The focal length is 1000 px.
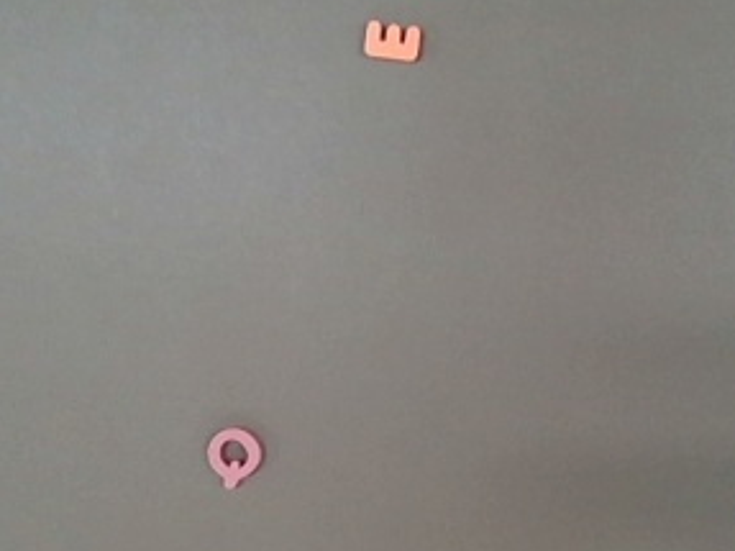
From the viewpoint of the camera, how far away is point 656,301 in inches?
23.66

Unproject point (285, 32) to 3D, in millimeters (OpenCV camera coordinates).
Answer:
(-49, -146, 608)

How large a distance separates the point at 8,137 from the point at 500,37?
306 mm

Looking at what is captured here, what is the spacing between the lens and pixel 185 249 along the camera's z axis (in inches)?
24.48

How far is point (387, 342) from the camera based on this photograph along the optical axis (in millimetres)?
616

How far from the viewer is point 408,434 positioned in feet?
2.03

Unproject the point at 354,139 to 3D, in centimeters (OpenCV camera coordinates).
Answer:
(-0.7, -8.2, 60.9)

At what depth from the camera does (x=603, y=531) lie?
61.3 centimetres

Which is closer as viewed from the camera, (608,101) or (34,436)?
(608,101)

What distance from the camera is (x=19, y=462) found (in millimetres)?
639

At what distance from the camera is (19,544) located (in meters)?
0.64

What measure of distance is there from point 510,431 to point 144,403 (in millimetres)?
231

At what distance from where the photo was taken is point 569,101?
1.960 ft

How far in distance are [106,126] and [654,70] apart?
33.3 cm

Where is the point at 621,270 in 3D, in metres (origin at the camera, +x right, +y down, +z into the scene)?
(0.155, -0.003, 0.602)

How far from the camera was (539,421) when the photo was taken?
61.2 cm

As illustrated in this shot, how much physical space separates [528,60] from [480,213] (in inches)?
3.77

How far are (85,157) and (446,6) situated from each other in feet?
0.78

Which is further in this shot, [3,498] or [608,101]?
[3,498]

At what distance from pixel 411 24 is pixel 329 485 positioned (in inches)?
11.34
